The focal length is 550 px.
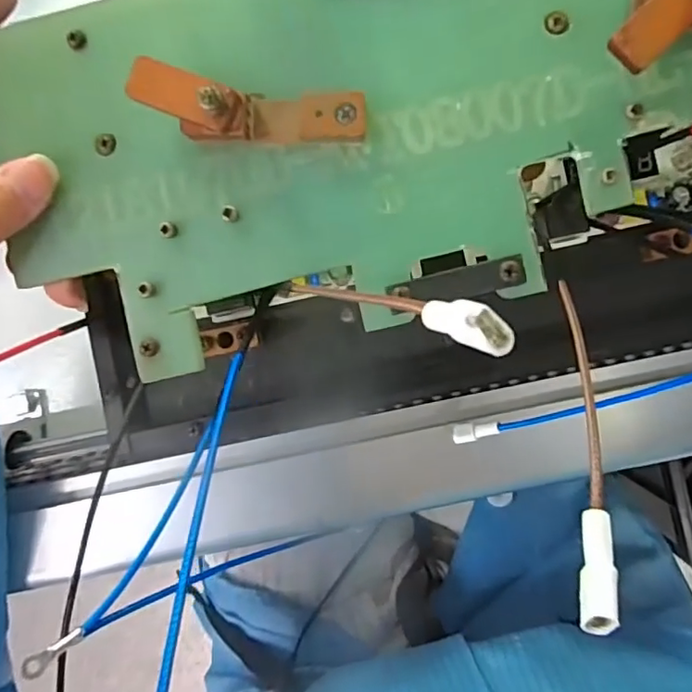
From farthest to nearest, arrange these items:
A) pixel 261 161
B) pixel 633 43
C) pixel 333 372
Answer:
pixel 333 372
pixel 261 161
pixel 633 43

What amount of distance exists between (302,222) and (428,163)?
0.047 meters

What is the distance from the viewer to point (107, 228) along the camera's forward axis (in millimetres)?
195

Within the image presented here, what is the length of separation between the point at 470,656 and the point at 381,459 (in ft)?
0.694

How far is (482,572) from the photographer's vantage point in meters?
0.401

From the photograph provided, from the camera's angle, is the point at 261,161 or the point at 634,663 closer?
the point at 261,161

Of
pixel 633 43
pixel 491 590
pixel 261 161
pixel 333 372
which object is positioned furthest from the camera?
pixel 491 590

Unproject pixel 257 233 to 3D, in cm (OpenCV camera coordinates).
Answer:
(-3.0, -3.9, 19.1)

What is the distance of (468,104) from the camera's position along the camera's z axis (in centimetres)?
17.7

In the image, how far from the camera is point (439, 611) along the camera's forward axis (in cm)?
39.0

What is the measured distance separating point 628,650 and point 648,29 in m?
0.288

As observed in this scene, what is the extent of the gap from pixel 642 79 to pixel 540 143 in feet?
0.122

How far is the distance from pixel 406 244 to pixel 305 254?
0.115ft

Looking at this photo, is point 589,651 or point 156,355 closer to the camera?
point 156,355

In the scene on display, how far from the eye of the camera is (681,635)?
283mm

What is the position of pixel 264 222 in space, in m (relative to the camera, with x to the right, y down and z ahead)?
(-0.028, -0.043, 0.190)

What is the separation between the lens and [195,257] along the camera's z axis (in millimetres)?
194

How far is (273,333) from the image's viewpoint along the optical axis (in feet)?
0.883

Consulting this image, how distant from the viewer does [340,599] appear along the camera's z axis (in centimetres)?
41.7

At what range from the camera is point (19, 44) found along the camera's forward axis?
0.193 m

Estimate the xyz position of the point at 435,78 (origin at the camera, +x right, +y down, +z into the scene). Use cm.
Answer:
(3.0, -8.9, 17.8)

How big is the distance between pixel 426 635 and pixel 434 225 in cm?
30.1
